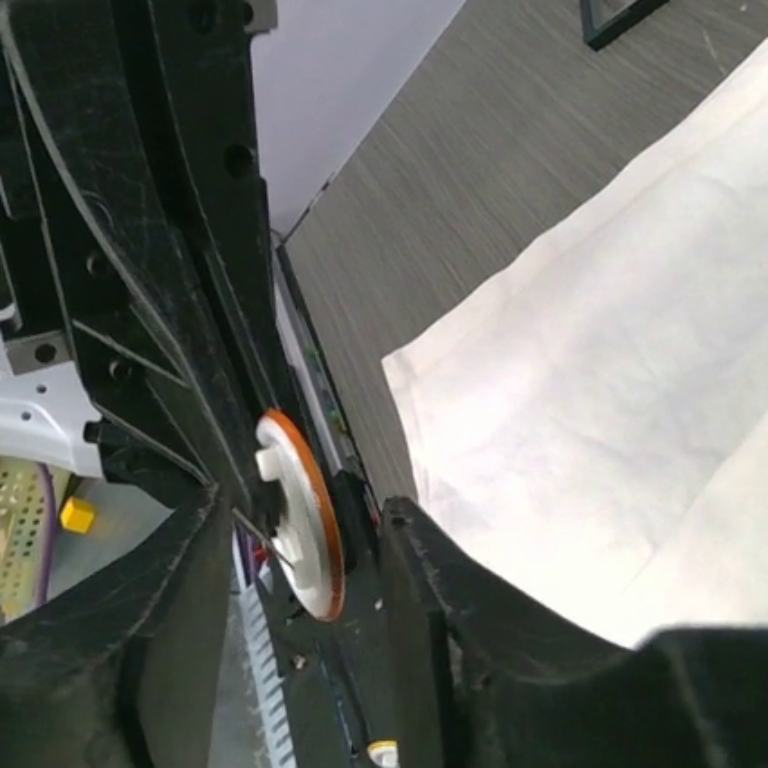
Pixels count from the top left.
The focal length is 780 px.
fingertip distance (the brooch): 3 mm
